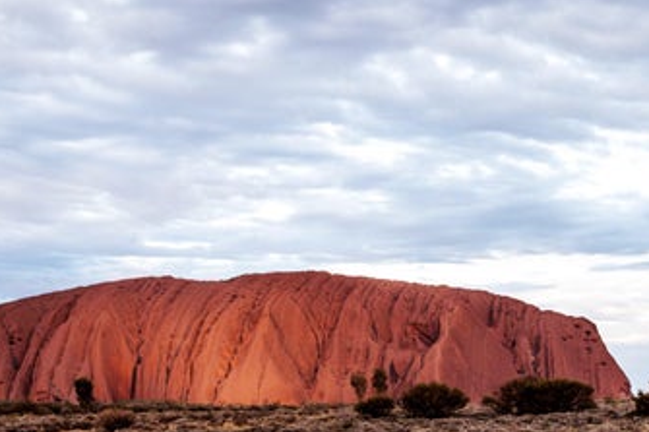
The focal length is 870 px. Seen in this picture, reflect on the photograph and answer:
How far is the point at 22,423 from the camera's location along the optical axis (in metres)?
35.3

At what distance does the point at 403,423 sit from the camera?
1236 inches

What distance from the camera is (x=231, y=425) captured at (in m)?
35.2

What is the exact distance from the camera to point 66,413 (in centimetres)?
4816

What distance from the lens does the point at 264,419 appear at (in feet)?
131

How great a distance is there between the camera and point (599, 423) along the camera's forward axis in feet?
81.5

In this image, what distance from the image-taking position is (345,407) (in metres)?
56.2

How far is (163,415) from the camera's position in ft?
142

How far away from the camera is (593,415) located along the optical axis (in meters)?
30.3
